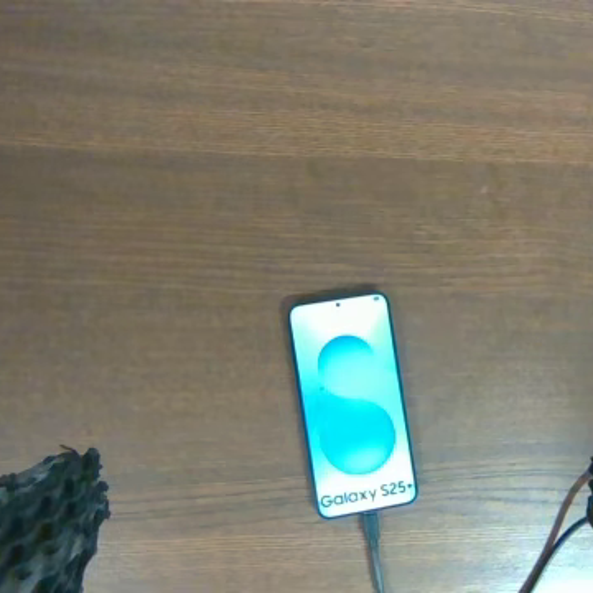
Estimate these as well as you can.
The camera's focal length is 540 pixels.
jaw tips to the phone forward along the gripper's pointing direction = 26 centimetres.
